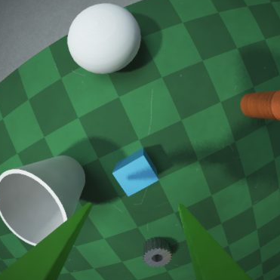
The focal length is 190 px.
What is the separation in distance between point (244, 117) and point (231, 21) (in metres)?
0.119

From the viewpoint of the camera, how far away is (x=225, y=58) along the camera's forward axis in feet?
0.597

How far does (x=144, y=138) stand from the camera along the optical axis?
0.199m

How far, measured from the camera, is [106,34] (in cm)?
12.1

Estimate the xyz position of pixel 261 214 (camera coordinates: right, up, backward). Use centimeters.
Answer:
(17.5, -10.9, -21.5)

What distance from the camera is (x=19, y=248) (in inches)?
9.14

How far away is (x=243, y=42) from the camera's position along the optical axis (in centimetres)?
17.8

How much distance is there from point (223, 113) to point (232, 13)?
12.9 centimetres

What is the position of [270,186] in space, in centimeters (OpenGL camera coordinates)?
(18.0, -6.5, -20.7)

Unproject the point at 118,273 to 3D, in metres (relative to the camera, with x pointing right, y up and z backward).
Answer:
(-0.036, -0.203, -0.233)

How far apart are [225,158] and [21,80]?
0.864ft

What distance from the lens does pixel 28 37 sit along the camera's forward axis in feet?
2.803

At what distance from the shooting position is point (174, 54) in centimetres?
18.3

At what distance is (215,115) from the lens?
0.634 ft

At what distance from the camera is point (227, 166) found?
0.203 metres
